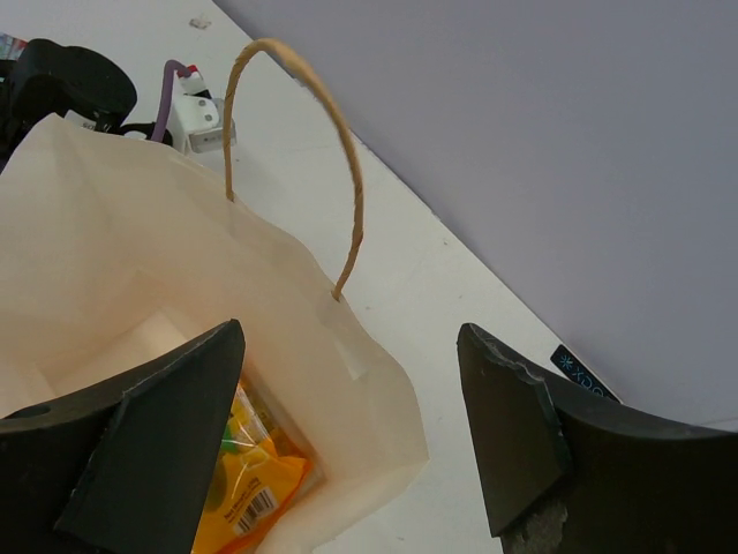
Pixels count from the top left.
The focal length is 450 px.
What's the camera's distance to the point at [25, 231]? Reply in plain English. Along the camera's viewing axis, the point at [25, 231] is 25.1 centimetres out.
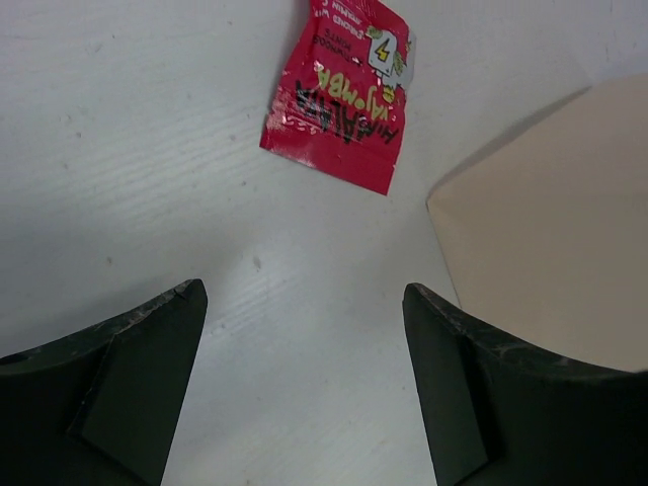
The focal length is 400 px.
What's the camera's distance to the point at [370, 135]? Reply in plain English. Along the camera's viewing axis, the point at [370, 135] is 23.4 centimetres out.
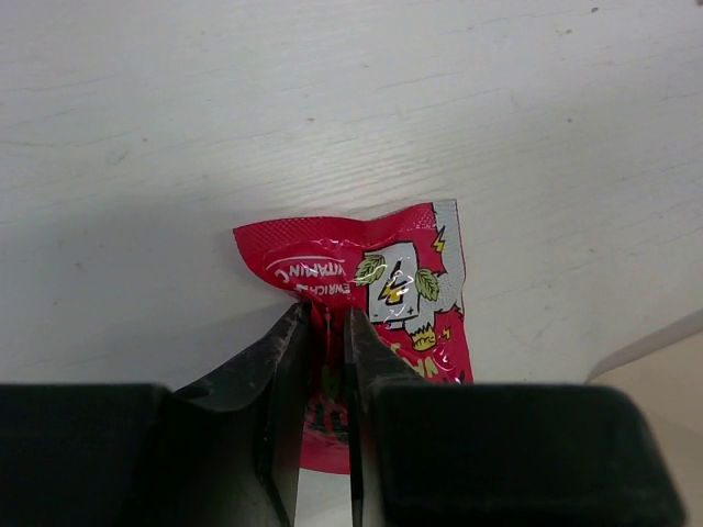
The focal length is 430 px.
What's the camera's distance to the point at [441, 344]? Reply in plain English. Along the camera's viewing axis, the point at [441, 344] is 14.9 centimetres out.
